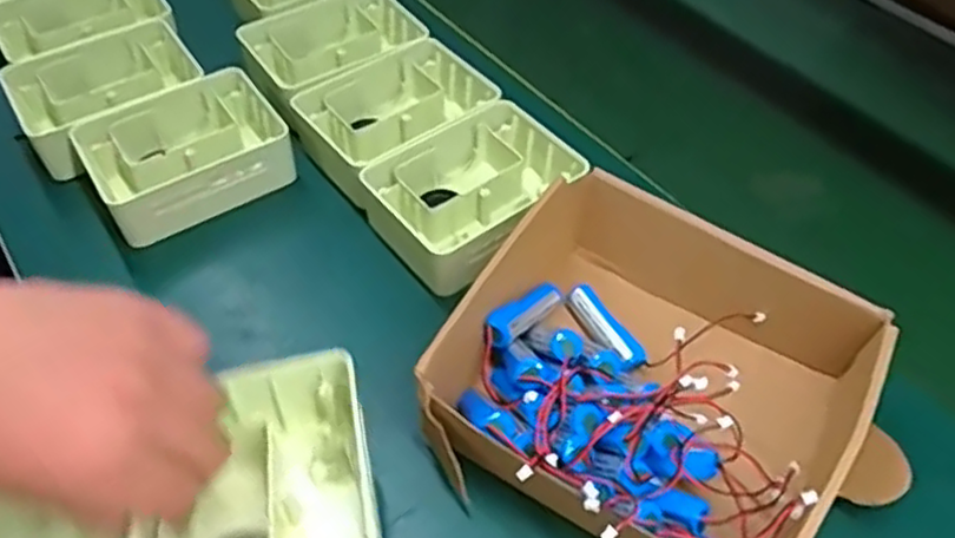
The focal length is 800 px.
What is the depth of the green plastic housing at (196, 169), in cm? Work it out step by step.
Opposite edges: (98, 195), (280, 116)
Actual size ≈ 15.5 cm
Size in pixels = √((280 - 98)² + (195 - 116)²) = 198 px
Distance = focal length × actual size / size in pixels = 800 × 15.5 / 198 = 62.6 cm
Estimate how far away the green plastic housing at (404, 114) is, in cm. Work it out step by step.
Opposite edges: (316, 164), (453, 52)
Actual size ≈ 14.5 cm
Size in pixels = √((453 - 316)² + (164 - 52)²) = 177 px
Distance = focal length × actual size / size in pixels = 800 × 14.5 / 177 = 65.5 cm
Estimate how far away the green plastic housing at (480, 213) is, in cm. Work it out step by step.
Opposite edges: (393, 251), (532, 117)
Actual size ≈ 14.4 cm
Size in pixels = √((532 - 393)² + (251 - 117)²) = 193 px
Distance = focal length × actual size / size in pixels = 800 × 14.4 / 193 = 59.7 cm
